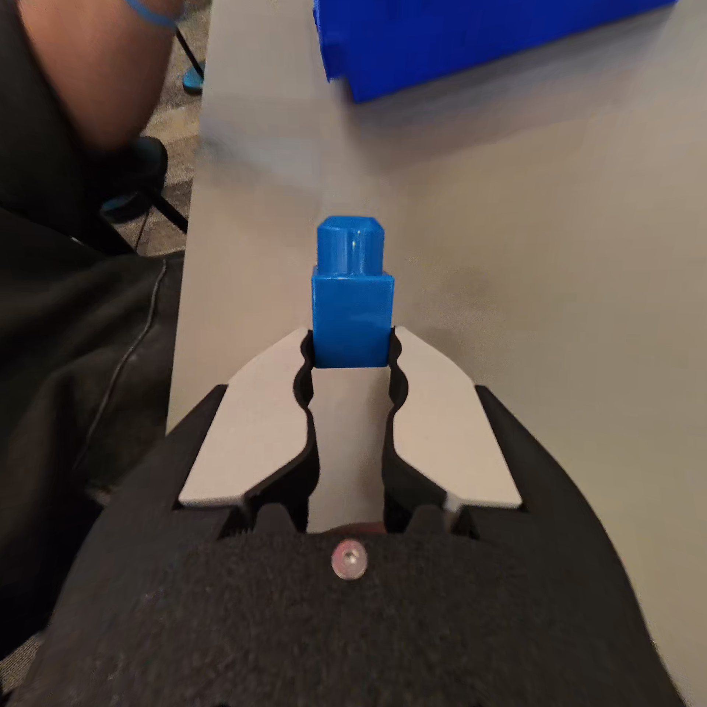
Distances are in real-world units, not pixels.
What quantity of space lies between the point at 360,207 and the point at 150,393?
0.271 metres

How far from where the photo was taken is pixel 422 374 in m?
0.097

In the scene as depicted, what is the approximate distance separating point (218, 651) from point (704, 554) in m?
0.212

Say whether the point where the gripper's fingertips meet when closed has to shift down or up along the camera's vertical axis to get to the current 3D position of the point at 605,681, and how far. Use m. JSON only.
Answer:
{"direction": "down", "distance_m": 0.052}

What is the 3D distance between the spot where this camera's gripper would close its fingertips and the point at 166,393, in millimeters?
257

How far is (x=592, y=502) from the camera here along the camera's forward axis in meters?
0.152

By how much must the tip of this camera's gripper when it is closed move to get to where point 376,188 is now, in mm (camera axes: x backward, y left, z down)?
(-99, -19, -125)

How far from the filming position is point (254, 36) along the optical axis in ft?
1.134

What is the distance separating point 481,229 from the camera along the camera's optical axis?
212mm

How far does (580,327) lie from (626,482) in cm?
8.6

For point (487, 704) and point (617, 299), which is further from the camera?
point (617, 299)

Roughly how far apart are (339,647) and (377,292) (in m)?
0.096

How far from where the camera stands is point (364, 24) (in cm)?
21.9

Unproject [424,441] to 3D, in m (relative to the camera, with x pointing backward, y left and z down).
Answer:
(-0.075, -0.018, 0.022)

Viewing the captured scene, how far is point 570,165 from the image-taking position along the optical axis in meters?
0.213

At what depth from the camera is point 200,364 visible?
22.6cm

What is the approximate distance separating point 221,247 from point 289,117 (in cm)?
15.2

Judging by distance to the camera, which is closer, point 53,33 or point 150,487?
point 150,487

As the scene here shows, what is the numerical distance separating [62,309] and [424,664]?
15.84 inches

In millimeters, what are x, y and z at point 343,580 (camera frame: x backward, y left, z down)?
(-47, 2, 36)

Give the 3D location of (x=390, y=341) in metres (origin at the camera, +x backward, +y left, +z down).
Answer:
(-0.122, -0.015, -0.005)

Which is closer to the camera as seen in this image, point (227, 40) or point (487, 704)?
point (487, 704)

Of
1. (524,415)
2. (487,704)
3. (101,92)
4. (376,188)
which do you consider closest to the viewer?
(487,704)

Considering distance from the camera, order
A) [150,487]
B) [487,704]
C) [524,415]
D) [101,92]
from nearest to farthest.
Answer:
[487,704], [150,487], [524,415], [101,92]

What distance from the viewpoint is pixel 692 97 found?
0.208m

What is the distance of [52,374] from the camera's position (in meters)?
0.266

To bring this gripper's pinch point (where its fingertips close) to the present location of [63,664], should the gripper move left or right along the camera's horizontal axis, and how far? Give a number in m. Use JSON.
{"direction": "left", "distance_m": 0.040}
